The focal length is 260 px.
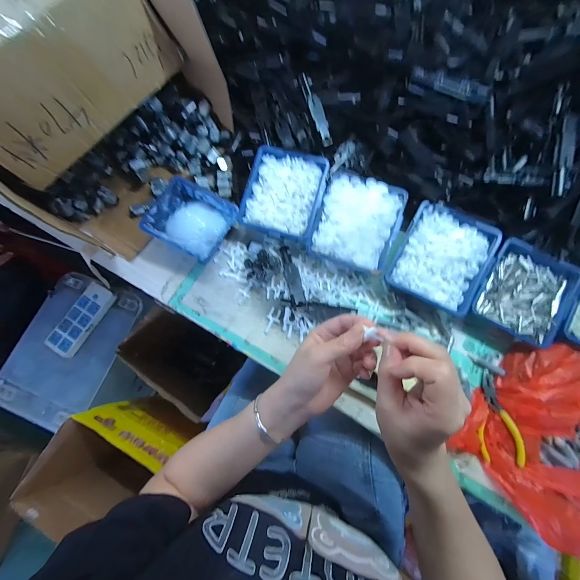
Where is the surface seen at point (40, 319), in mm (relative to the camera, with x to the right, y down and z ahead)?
(-787, 93, 831)

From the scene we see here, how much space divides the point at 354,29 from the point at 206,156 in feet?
1.077

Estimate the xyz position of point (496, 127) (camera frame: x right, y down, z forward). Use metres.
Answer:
(0.312, -0.246, 0.392)

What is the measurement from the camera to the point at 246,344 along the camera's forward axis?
16.39 inches

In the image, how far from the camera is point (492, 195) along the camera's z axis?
0.403m

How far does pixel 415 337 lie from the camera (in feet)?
0.690

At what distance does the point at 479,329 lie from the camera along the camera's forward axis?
399 millimetres

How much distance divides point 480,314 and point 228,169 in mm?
484

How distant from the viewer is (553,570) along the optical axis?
538 mm

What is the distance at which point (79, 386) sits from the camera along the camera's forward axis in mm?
794

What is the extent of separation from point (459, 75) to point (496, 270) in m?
0.301

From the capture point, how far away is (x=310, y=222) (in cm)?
42.0

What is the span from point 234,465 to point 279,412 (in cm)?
9.7

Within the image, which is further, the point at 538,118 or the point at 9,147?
the point at 538,118

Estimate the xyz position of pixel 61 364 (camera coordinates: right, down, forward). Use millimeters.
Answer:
(-682, 220, 786)

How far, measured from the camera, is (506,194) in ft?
1.319

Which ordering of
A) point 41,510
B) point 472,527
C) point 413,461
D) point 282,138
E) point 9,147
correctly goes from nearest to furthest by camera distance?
point 413,461 → point 472,527 → point 9,147 → point 282,138 → point 41,510

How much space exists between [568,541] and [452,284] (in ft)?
1.058

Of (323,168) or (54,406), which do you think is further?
(54,406)

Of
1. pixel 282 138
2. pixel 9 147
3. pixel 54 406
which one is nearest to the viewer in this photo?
pixel 9 147

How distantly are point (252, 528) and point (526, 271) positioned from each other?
470 millimetres

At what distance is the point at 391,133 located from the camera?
42.6cm

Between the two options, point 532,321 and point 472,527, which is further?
point 532,321
